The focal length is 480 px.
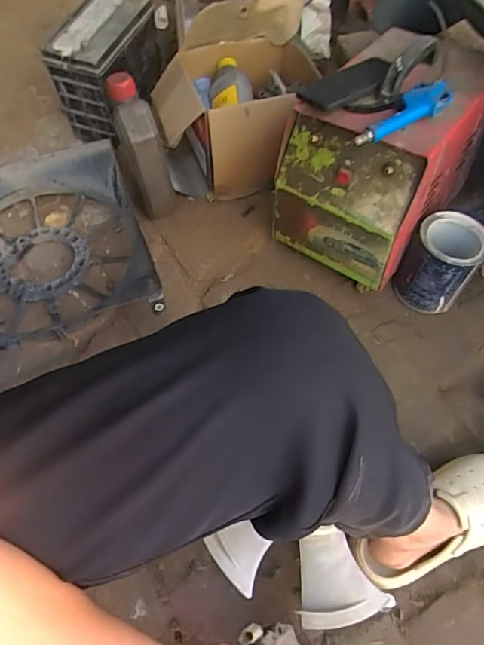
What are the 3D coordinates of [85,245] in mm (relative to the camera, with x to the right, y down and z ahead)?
(-290, -143, 890)

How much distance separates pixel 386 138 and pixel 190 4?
90.3 cm

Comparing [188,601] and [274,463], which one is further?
[188,601]

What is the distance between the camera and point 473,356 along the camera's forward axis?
0.771m

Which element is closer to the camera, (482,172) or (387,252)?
(387,252)

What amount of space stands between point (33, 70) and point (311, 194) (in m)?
0.906

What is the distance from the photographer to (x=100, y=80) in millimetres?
891

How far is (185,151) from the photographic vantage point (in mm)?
1017

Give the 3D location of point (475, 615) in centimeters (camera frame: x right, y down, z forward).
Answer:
(29.5, 37.1, 60.7)

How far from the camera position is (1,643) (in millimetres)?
280

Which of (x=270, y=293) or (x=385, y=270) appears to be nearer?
(x=270, y=293)

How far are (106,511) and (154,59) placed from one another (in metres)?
1.042

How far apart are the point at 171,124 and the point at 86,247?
0.270 m

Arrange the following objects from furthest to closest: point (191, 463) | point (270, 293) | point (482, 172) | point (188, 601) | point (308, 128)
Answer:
point (482, 172), point (308, 128), point (188, 601), point (270, 293), point (191, 463)

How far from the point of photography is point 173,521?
0.292m

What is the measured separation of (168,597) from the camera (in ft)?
2.047

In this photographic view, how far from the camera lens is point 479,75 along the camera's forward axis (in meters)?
0.718

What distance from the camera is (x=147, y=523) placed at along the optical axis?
29.0 centimetres

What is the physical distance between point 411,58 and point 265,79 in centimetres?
36.6

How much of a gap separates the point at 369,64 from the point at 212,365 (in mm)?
649

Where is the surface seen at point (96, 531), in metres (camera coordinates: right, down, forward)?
(-0.089, 0.128, 0.293)

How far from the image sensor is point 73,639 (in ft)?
1.034

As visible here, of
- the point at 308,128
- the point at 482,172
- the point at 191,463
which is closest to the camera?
the point at 191,463
